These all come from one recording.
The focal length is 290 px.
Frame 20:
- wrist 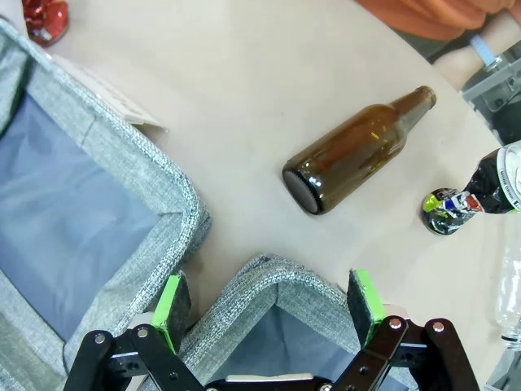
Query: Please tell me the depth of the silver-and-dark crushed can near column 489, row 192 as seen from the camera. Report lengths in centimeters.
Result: It's roughly 19.6 centimetres from the lens.
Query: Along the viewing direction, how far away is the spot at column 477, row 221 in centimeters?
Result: About 30.0 centimetres.
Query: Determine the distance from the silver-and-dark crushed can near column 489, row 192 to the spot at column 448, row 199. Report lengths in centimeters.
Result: roughly 6.2 centimetres
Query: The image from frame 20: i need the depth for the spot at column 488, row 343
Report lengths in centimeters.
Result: Around 28.4 centimetres.
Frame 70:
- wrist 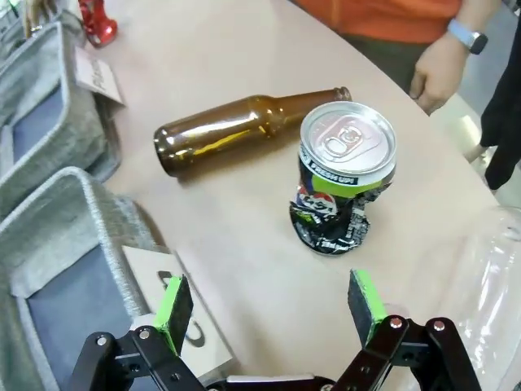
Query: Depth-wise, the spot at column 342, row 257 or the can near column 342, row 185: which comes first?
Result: The can near column 342, row 185, by the look of it.
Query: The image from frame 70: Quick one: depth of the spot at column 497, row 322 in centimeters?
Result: 20.1 centimetres or so.
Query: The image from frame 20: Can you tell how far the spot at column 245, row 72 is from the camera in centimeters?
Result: Maybe 28.0 centimetres.
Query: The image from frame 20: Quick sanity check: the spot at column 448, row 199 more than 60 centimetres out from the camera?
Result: No.
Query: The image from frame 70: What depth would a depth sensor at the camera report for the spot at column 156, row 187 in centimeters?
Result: I'd estimate 30.3 centimetres.
